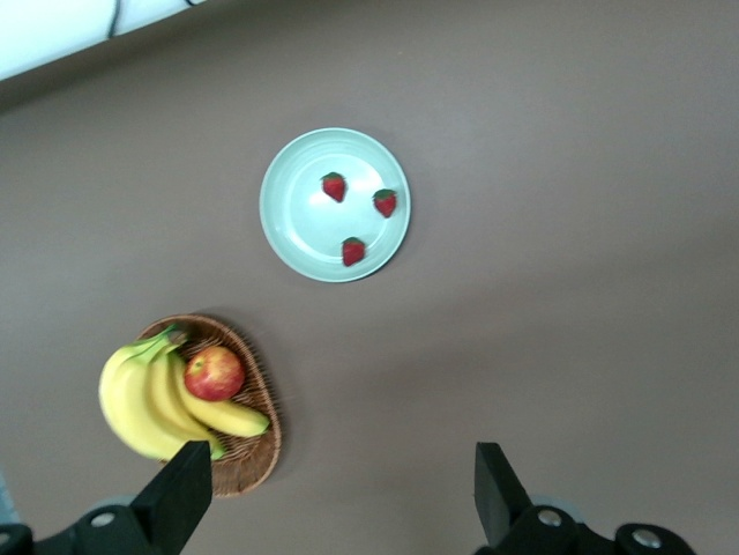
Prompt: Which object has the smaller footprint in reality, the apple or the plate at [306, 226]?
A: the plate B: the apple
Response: B

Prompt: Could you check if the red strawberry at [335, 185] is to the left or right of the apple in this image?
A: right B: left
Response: A

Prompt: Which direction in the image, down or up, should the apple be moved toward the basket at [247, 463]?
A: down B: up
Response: A

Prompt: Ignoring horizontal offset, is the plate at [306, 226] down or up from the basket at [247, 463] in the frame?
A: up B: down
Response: A

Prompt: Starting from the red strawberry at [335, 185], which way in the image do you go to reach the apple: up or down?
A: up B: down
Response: B

